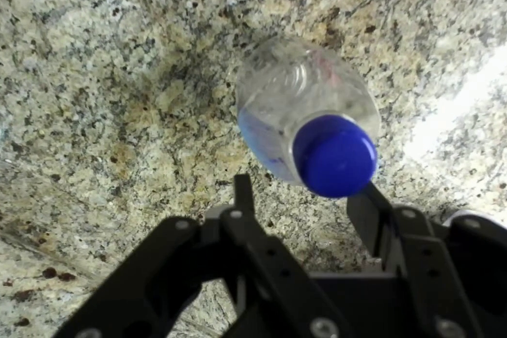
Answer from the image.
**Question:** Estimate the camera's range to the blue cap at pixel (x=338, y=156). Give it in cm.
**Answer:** I'd estimate 13.1 centimeters.

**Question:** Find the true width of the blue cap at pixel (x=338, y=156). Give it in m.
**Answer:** About 0.029 meters, judging by the image.

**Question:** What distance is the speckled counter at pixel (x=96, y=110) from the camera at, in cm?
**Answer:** Approximately 30.5 centimeters.

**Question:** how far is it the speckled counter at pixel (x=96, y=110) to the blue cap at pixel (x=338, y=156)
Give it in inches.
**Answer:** Roughly 9.4 inches.

